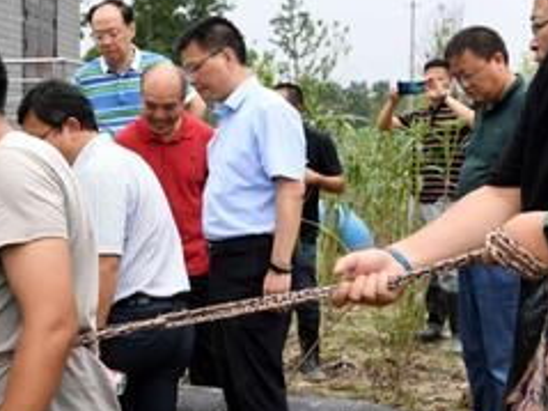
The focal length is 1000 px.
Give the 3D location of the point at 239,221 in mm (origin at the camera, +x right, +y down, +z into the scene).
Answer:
(-129, 60, 3690)

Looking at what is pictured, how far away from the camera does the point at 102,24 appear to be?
4.67 meters

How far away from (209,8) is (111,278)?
1646cm

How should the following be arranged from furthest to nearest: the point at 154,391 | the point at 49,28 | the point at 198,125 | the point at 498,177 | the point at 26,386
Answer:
the point at 49,28
the point at 198,125
the point at 154,391
the point at 498,177
the point at 26,386

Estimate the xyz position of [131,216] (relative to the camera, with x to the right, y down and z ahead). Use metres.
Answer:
(-0.46, 0.04, 3.18)

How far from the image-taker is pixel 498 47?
4.49m

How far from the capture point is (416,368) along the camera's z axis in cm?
643

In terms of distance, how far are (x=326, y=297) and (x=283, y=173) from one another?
1.63m

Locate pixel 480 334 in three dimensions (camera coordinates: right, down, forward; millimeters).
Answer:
(895, 573, 4598)

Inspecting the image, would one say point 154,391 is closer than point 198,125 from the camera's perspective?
Yes

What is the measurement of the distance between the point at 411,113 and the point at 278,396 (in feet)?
9.98

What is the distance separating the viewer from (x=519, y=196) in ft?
6.85

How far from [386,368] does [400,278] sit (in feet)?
14.0

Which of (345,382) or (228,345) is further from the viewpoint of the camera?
(345,382)

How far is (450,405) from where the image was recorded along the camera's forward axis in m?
5.65

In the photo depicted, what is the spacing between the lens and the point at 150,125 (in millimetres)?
3988

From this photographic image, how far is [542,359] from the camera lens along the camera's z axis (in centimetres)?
182

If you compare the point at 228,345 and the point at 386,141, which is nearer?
the point at 228,345

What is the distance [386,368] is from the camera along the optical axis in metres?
6.06

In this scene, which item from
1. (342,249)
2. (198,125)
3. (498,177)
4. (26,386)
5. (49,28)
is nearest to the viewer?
(26,386)

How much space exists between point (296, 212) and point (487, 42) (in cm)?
136

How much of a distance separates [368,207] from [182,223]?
88.9 inches

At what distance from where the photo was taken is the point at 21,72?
10792 millimetres
